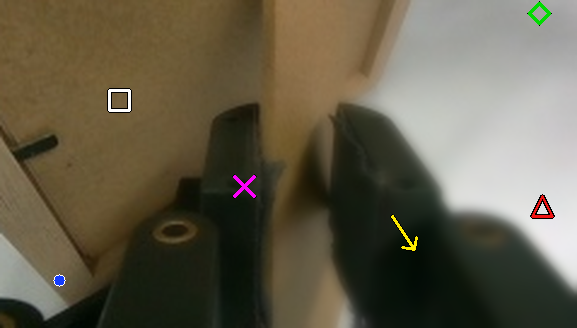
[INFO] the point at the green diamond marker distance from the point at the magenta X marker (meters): 0.187
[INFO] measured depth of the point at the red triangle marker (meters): 0.173
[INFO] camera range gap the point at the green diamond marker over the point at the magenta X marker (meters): 0.141
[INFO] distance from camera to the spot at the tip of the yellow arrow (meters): 0.075
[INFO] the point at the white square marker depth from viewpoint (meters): 0.101
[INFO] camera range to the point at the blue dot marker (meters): 0.108
